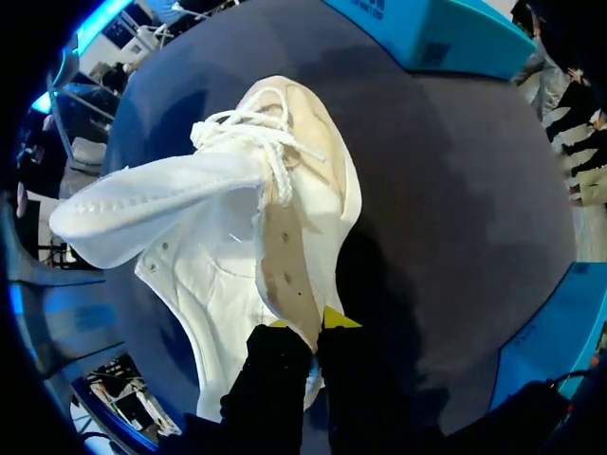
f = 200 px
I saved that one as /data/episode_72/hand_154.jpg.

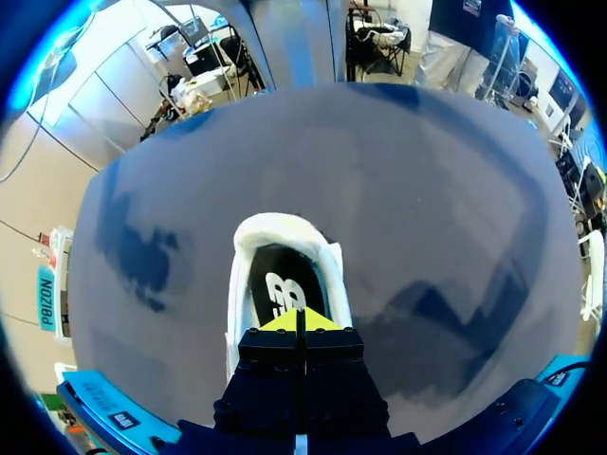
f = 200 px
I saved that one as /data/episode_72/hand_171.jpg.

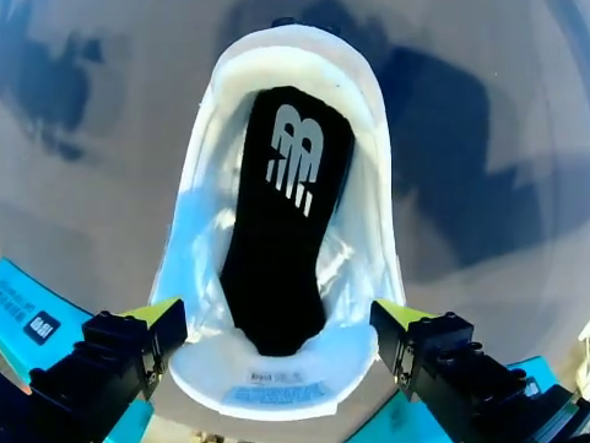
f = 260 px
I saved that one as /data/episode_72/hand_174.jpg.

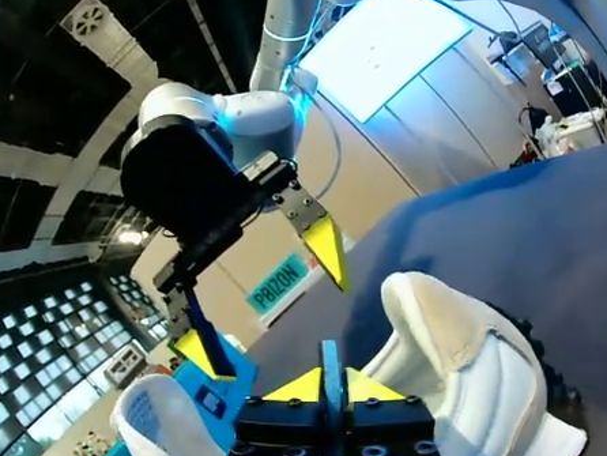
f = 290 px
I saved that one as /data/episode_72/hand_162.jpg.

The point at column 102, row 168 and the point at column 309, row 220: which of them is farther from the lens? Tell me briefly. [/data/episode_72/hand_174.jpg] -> My answer is the point at column 102, row 168.
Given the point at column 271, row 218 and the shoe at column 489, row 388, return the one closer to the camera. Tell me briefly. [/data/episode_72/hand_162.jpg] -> The shoe at column 489, row 388 is nearer.
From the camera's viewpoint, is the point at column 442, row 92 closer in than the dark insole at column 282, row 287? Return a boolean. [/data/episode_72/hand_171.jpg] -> False
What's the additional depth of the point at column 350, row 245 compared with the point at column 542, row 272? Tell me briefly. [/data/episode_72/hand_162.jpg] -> Looks like 154.8 centimetres.
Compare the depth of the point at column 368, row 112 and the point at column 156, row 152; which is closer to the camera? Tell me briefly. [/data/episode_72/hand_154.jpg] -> The point at column 368, row 112, it seems.
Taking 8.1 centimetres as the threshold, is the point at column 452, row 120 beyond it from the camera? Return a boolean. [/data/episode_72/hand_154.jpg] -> True
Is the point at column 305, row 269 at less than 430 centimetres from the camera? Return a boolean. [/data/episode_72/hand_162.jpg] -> True
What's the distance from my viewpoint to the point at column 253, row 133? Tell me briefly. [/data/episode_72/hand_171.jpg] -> About 29.8 centimetres from the camera.
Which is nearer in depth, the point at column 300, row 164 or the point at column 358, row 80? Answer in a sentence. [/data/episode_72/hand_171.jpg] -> It looks like the point at column 300, row 164 is nearer.
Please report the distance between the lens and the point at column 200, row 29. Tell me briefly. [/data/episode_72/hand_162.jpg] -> Maybe 469.6 centimetres.
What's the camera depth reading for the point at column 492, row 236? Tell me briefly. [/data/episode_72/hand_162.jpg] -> Estimated at 29.7 centimetres.
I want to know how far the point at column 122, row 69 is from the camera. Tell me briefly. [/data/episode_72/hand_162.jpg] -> About 415.9 centimetres.
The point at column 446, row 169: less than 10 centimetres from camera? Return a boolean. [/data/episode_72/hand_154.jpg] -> False
